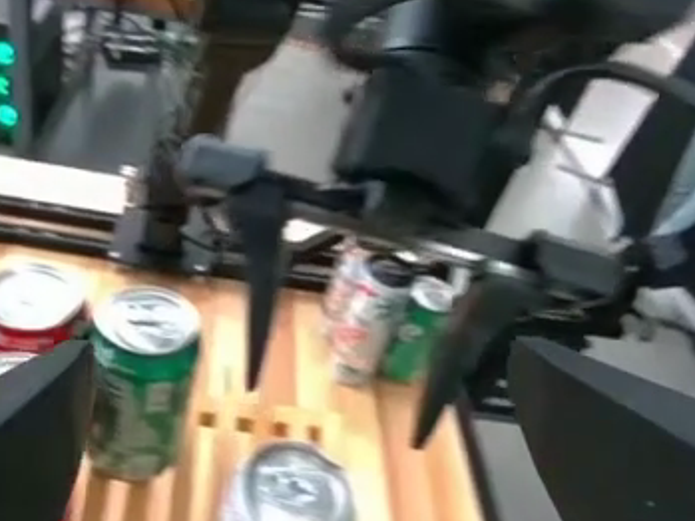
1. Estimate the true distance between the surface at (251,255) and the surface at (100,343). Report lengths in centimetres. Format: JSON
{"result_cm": 12.5}
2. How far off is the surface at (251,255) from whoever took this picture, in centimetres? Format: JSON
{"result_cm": 27.2}
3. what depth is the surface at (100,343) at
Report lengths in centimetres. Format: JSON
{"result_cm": 33.9}
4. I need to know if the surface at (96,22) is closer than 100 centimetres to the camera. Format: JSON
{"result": false}
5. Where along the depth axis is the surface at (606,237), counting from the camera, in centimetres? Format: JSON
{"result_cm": 288.7}
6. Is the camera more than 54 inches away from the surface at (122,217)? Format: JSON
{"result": false}
